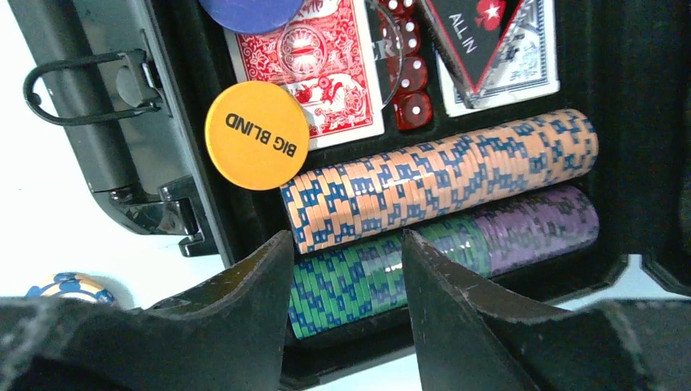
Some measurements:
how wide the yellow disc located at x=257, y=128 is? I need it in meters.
0.046 meters
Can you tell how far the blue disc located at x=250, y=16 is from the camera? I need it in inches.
5.6 inches
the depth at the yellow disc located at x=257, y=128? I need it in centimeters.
15.3 centimeters
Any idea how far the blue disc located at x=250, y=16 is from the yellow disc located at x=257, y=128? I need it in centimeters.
4.5 centimeters
